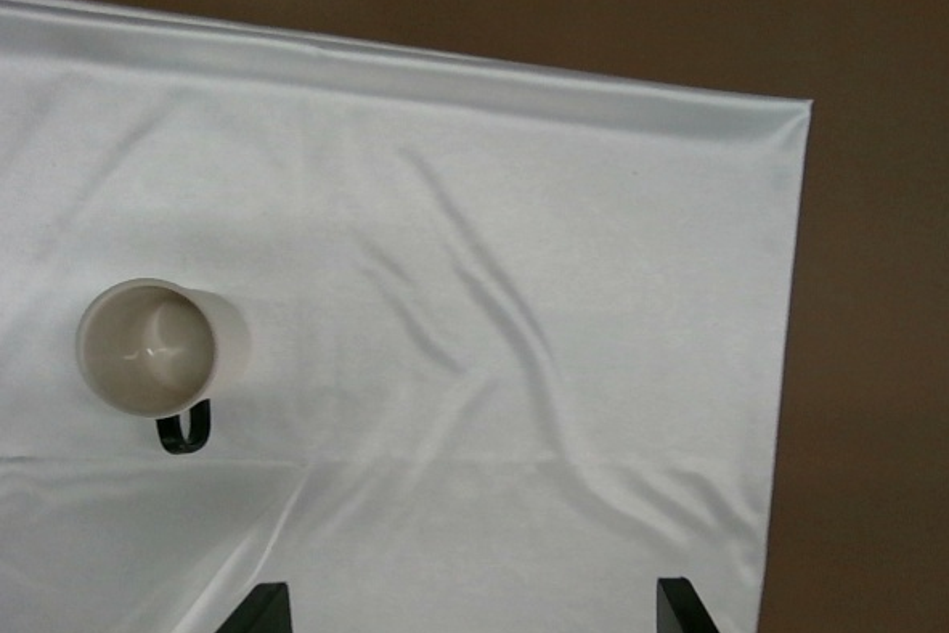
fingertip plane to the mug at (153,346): 13 inches
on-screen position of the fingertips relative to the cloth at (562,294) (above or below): below
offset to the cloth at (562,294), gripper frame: right: 2 inches, up: 3 inches, forward: 15 inches
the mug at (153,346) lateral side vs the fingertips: left
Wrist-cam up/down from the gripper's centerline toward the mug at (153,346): up
